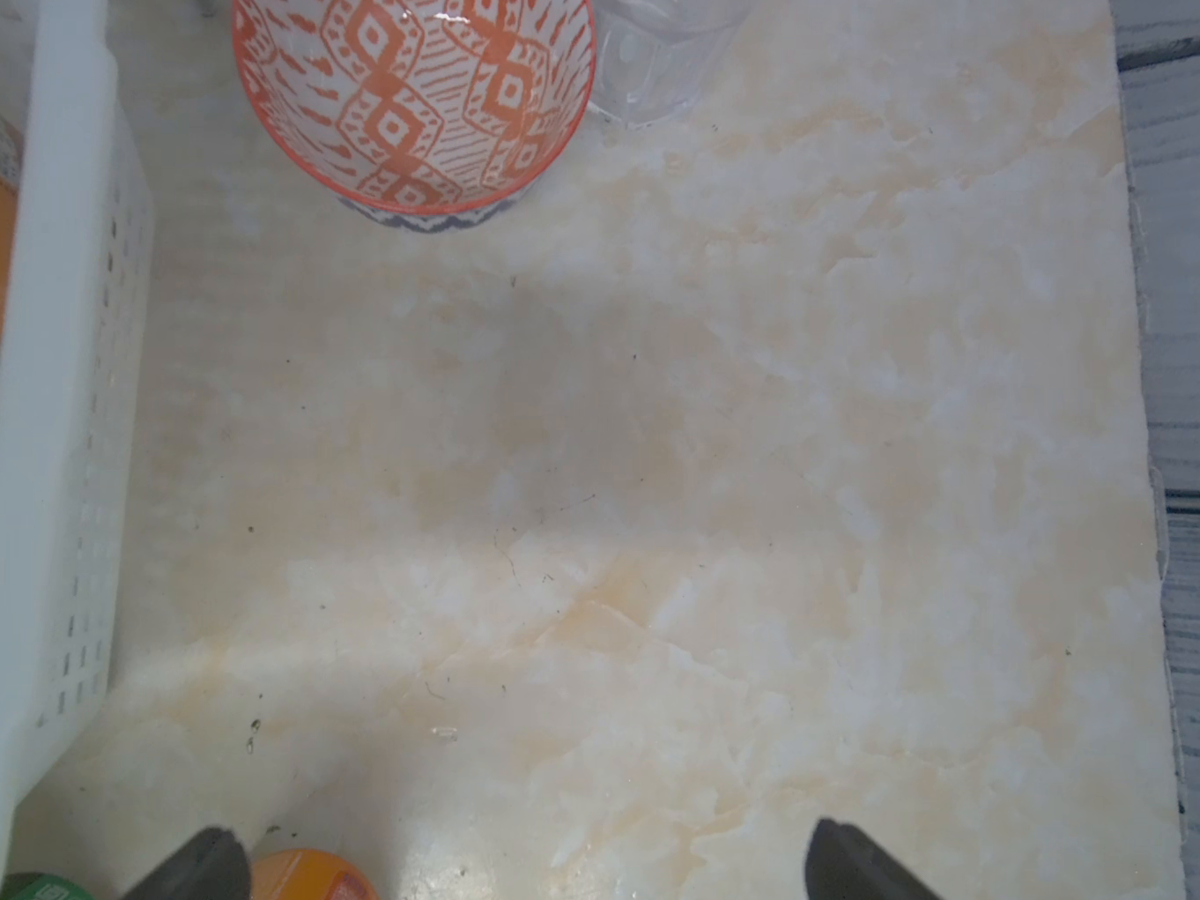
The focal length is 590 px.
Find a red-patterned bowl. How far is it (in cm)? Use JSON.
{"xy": [415, 48], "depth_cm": 23.2}
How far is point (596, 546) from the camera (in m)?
0.24
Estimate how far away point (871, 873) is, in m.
0.08
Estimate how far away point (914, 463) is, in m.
0.25
